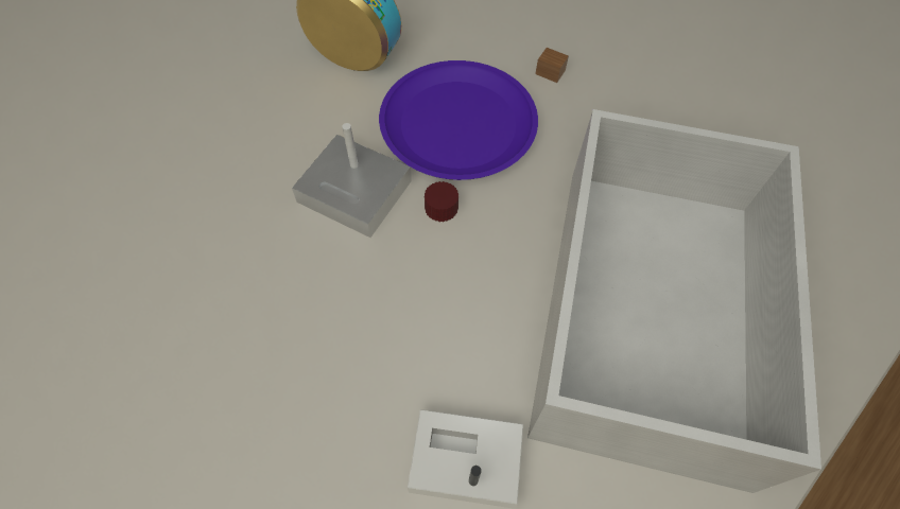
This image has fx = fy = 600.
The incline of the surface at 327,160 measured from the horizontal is 0 degrees.
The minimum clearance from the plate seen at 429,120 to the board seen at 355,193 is 0.005 metres.
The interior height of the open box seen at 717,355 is 0.069 metres.
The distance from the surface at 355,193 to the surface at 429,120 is 0.104 metres.
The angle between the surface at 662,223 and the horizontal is 0 degrees.
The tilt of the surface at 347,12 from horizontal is 90 degrees.
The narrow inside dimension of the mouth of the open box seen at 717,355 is 0.126 metres.
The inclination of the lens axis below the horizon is 60 degrees.
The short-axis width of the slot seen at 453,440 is 0.011 metres.
